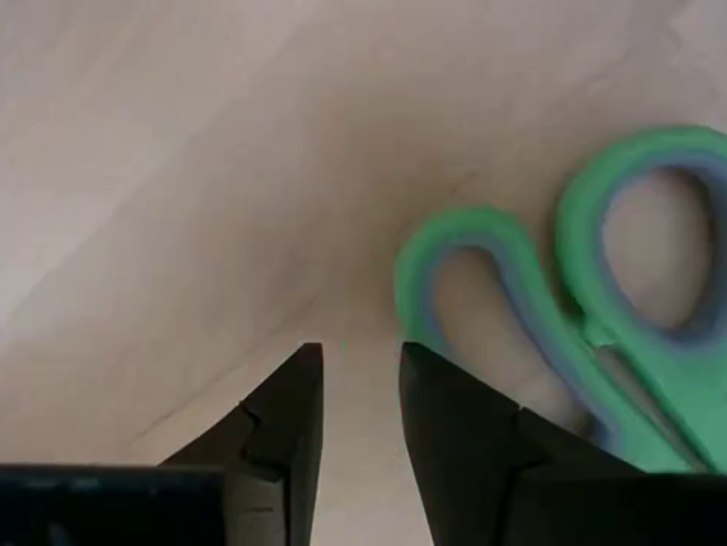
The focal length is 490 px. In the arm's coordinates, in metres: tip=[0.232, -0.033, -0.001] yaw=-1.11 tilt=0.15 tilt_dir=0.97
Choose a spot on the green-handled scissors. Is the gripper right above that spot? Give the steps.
Green-handled scissors: pixel (688, 361)
Going straight down, the gripper lands at: (346, 347)
Offset right in the picture ≈ 0.074 m
Offset up in the picture ≈ 0.001 m
Picture right, in the arm's axes = (cos(yaw), sin(yaw)) = (cos(-1.11), sin(-1.11)) = (0.445, -0.896)
Picture up, in the arm's axes = (-sin(yaw), cos(yaw)) = (0.896, 0.445)
Move = offset right · picture right + offset up · picture up = 0.074 · (0.445, -0.896) + 0.001 · (0.896, 0.445) = (0.034, -0.066) m
Goal = tip + move = (0.232, -0.033) + (0.034, -0.066) = (0.266, -0.099) m
Distance to move = √(0.034² + (-0.066)²) = 0.074 m
Lined up (within 0.02 m)? 0.074 ≥ 0.02, so no
